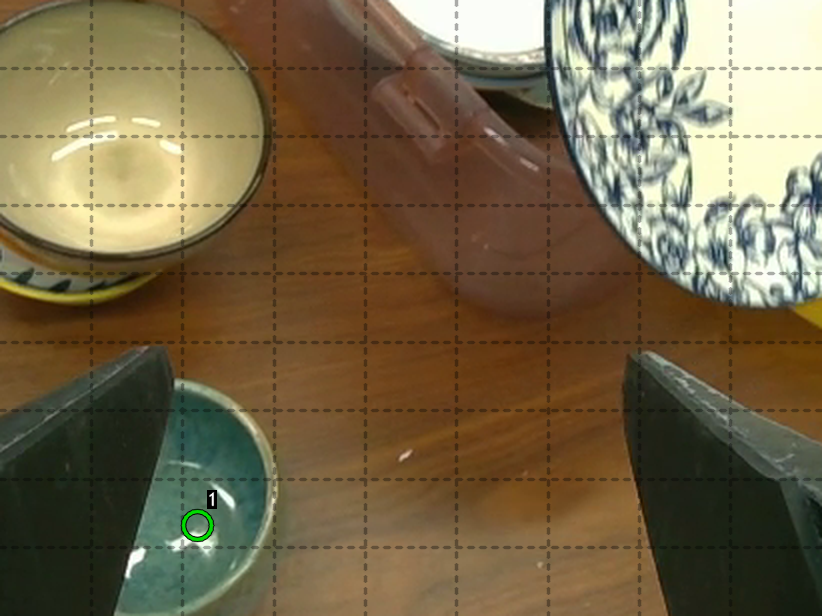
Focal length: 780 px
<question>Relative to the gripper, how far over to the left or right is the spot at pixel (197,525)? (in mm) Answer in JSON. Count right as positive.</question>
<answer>{"right_mm": -101}</answer>
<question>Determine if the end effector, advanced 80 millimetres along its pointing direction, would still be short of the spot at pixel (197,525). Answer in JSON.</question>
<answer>{"result": false}</answer>
